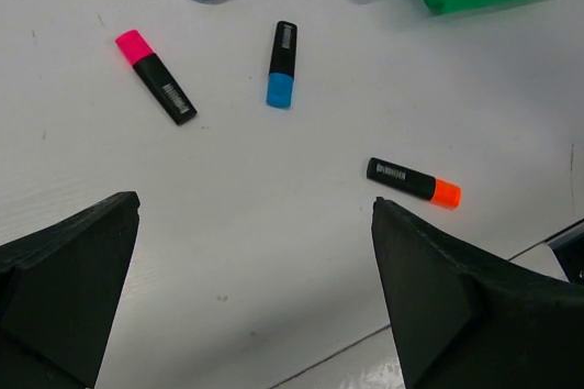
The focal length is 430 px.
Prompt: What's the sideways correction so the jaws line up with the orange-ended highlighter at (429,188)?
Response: Right 17.1 cm.

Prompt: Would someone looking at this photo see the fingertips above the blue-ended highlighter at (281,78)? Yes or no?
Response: No.

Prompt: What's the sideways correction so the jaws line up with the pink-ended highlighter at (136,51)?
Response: Left 12.4 cm.

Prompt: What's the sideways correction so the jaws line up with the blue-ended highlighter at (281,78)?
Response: Right 1.6 cm.

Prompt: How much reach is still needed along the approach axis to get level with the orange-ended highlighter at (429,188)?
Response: About 17.9 cm.

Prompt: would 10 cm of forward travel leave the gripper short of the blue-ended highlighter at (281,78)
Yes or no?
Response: Yes.

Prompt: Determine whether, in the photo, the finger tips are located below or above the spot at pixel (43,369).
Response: Above.

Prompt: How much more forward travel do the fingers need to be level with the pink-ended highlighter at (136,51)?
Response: About 25.7 cm.

